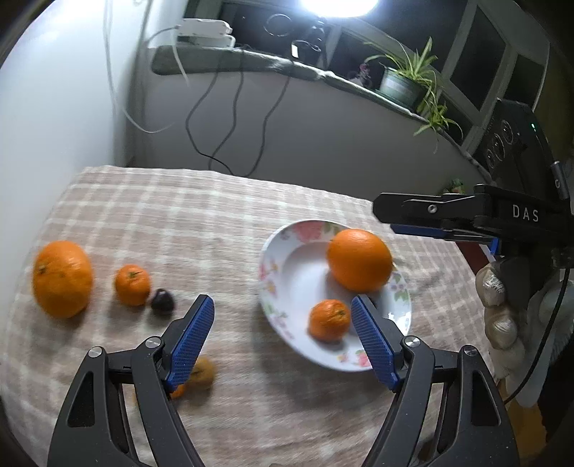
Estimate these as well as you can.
What's the camera's distance to the dark fruit at (163,301) (cm)? Roughly is fine. around 16 centimetres
The plate at (287,273) to the mandarin at (131,284), how far (cm)? Roughly is fine. around 15 centimetres
Out of the plate at (287,273) and the potted plant at (397,86), which is closer in? the plate
Now determine: the checked cloth at (179,223) or the brownish-orange fruit at (202,371), which is farther from the camera? the checked cloth
What is the direct line distance between the potted plant at (397,86) and the brownish-orange fruit at (202,371) (cm)? Roughly is fine. around 82 centimetres
Between the mandarin at (131,284) and point (399,244), what's closest to the camera? the mandarin at (131,284)
does point (352,179) sit further than 100 centimetres away from the lens
(Y/N) N
Could you work out the distance between the checked cloth at (179,223) and point (267,111) (cm)? Roughly is fine. around 40 centimetres
